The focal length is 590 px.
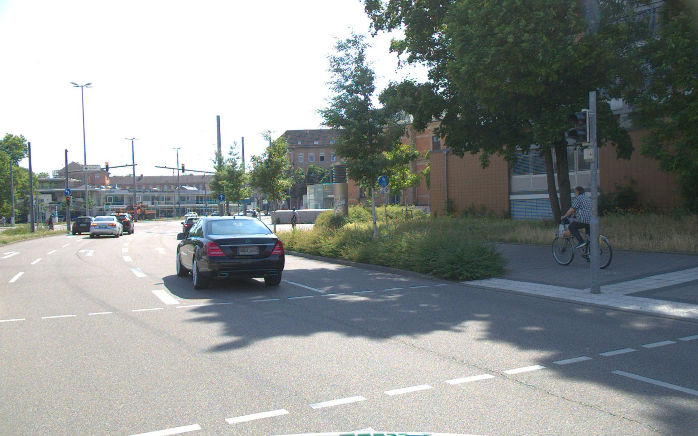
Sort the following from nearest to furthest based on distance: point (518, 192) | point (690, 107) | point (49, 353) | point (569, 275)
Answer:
point (49, 353)
point (569, 275)
point (690, 107)
point (518, 192)

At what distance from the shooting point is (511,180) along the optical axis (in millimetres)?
36902

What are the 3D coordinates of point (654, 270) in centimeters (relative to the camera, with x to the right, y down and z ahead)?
(645, 114, 1264)

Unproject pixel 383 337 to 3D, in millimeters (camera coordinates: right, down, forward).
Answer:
(360, 1464, 7332)

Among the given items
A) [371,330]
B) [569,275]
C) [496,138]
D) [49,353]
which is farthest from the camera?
[496,138]

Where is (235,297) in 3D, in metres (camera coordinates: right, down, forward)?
(-2.29, 1.52, 11.25)

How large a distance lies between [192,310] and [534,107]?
42.4 ft

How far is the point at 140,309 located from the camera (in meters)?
9.79

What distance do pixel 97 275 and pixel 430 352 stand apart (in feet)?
39.4

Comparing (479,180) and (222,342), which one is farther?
(479,180)

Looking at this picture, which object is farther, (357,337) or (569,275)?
(569,275)

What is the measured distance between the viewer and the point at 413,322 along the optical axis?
8349mm

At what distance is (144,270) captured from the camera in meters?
16.8

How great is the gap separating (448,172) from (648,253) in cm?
2518

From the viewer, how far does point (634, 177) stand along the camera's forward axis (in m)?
31.1

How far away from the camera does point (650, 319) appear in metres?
8.30

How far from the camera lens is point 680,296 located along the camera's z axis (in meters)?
9.71

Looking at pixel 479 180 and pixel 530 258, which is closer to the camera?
pixel 530 258

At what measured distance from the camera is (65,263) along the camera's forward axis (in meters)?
19.8

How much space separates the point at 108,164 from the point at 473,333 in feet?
176

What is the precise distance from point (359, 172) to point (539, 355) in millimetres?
11612

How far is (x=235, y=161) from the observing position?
40.1 metres

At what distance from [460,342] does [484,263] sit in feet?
21.6
